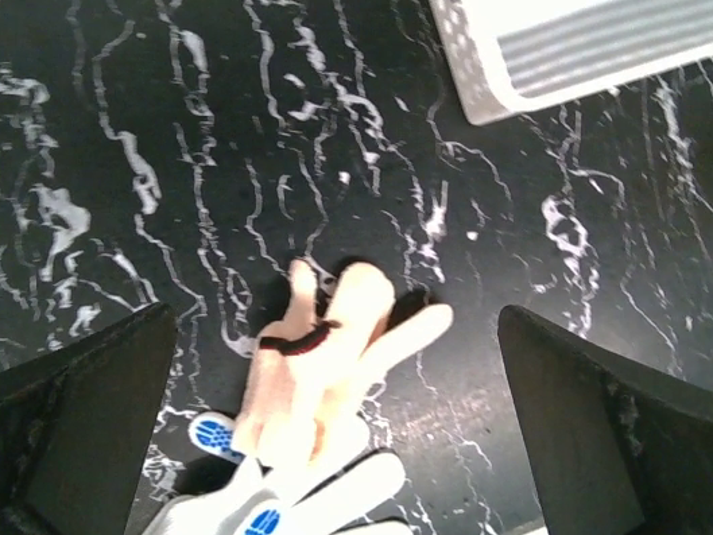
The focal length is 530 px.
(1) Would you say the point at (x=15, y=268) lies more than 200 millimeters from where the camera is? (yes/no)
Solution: Yes.
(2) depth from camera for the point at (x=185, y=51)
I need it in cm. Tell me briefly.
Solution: The z-distance from the camera to the point at (x=185, y=51) is 31.7 centimeters.
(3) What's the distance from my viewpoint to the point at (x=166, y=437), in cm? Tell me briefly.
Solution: The point at (x=166, y=437) sits 32.8 centimeters from the camera.
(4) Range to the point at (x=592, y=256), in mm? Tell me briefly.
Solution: Looking through the camera, the point at (x=592, y=256) is about 354 millimeters away.
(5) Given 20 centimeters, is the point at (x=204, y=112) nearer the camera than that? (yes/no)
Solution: No.
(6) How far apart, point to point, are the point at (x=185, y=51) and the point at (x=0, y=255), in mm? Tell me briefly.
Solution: The straight-line distance between the point at (x=185, y=51) and the point at (x=0, y=255) is 167 millimeters.
